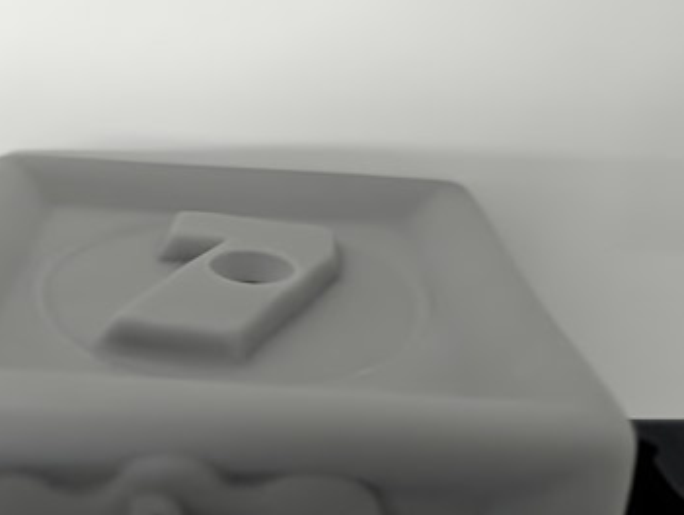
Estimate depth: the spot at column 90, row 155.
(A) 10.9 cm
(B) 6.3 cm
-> A
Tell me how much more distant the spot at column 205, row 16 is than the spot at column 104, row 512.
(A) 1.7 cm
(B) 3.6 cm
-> B
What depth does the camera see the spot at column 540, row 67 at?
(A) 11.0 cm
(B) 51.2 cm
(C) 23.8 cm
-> A
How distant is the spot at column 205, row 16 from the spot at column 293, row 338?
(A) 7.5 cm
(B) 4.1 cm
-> B
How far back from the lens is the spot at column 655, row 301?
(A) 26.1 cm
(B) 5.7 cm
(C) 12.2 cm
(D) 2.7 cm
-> C
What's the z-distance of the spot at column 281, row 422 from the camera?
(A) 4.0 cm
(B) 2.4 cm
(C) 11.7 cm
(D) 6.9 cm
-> D
